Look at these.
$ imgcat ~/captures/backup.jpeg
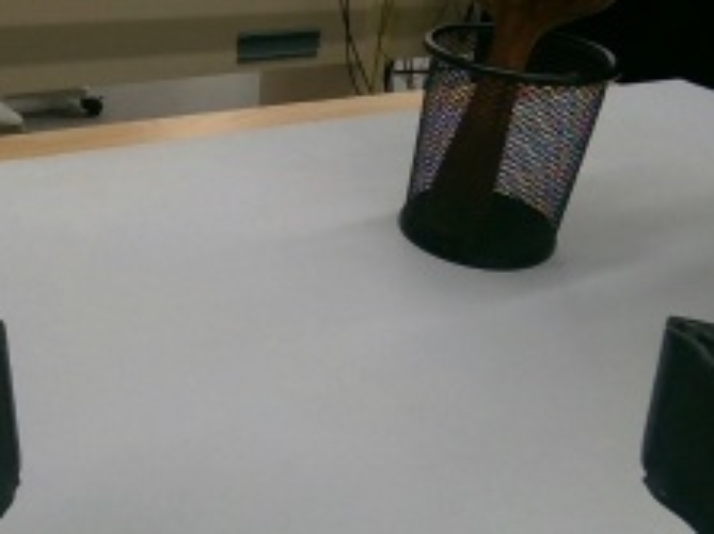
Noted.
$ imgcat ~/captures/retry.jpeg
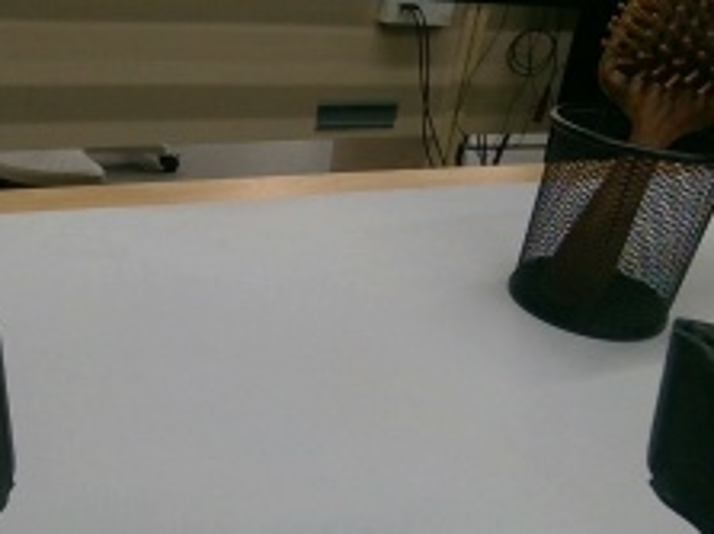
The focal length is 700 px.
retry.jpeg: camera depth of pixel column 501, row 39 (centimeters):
174.8
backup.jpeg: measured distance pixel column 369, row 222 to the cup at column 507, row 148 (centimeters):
8.8
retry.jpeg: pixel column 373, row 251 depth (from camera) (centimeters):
43.3
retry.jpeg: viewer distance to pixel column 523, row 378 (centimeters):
32.8
